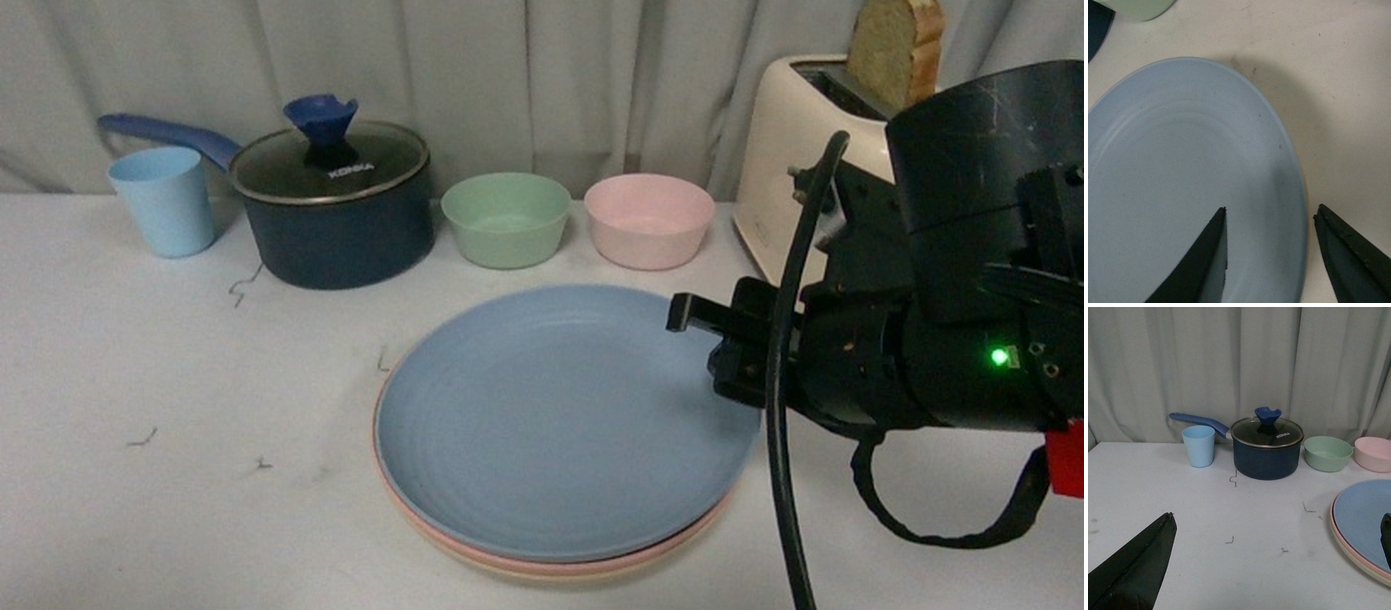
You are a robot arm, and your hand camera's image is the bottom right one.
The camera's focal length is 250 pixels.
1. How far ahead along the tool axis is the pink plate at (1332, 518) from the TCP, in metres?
0.239
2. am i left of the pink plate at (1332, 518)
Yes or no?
Yes
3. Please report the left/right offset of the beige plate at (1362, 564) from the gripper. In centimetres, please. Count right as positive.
14.8
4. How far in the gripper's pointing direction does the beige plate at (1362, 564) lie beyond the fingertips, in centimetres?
15.3
